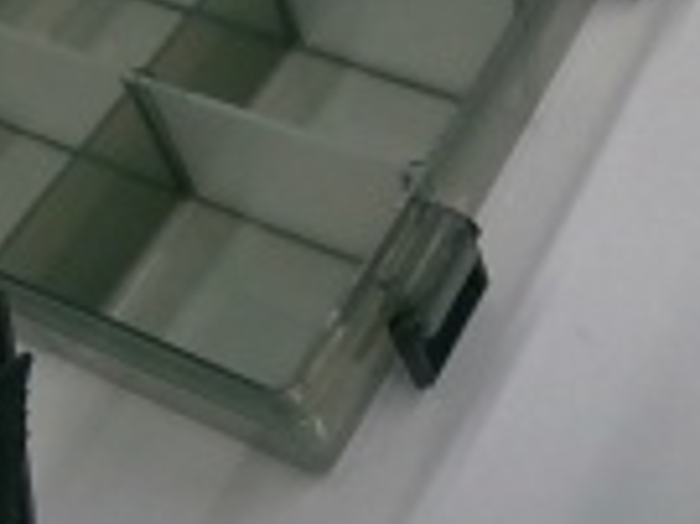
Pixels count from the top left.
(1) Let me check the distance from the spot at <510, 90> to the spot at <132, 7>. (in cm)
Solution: Around 11 cm
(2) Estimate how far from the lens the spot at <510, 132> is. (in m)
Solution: Around 0.25 m
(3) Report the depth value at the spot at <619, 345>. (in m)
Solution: Around 0.23 m
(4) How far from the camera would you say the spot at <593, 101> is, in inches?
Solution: Around 10 in
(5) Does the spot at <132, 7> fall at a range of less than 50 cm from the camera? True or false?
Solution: True
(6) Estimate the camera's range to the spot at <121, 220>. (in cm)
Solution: Around 24 cm
